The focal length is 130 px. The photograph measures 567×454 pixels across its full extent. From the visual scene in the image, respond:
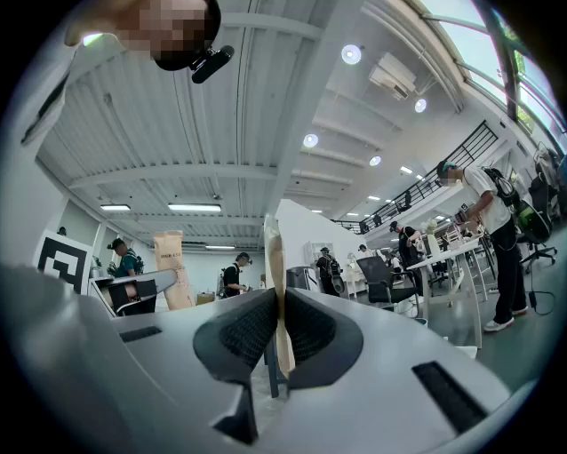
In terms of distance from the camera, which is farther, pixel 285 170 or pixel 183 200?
pixel 183 200

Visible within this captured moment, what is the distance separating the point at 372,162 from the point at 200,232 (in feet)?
24.882

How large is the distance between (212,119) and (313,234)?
13.530 ft

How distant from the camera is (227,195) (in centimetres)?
281.6

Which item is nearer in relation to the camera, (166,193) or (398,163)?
(166,193)

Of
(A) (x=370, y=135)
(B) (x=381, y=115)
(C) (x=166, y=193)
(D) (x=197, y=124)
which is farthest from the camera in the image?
(A) (x=370, y=135)

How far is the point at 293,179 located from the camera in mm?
7063

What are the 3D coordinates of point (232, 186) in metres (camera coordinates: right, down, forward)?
(-1.030, -0.821, 2.544)

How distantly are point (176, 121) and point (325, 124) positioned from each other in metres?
5.210

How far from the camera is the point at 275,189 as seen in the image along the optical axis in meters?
2.420

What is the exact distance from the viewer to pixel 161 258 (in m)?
0.159

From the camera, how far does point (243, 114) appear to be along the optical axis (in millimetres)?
1317

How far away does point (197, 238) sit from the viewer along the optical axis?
451.3 centimetres

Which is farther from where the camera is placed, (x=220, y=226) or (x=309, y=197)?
(x=309, y=197)

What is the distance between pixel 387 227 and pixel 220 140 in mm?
7512

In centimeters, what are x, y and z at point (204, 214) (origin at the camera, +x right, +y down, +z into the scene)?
(-222.0, -34.3, 347.3)

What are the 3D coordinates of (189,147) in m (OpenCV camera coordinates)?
(-1.405, -1.188, 1.584)

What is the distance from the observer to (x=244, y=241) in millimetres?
4969

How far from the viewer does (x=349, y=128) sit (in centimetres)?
450.2

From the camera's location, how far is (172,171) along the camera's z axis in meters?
1.763

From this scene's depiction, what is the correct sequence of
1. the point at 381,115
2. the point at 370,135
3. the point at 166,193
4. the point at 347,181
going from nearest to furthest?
the point at 166,193
the point at 381,115
the point at 370,135
the point at 347,181

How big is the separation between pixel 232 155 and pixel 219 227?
2.954 meters

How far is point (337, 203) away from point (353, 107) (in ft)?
19.354
